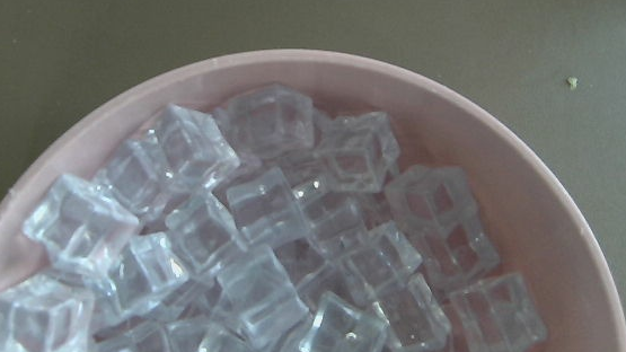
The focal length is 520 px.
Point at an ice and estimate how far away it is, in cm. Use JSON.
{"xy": [82, 227], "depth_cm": 15.9}
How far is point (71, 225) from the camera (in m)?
0.158
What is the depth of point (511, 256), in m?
0.192
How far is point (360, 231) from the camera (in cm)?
20.0
